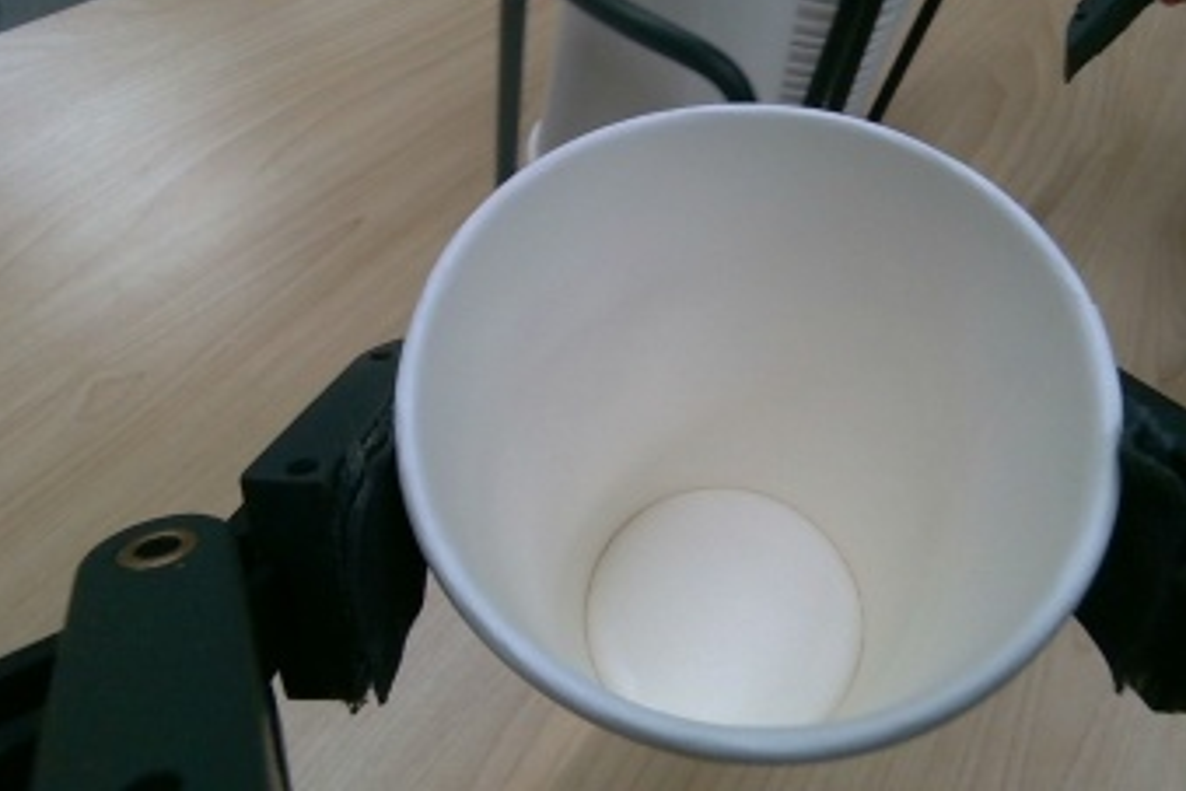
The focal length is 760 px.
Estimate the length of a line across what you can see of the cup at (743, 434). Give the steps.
True size ≈ 7.1 cm
Endpoints: (400, 434), (1117, 434)
Size in the image = 1117 - 400 = 717 px
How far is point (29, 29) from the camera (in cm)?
32.5
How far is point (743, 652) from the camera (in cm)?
13.0
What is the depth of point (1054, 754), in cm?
20.8
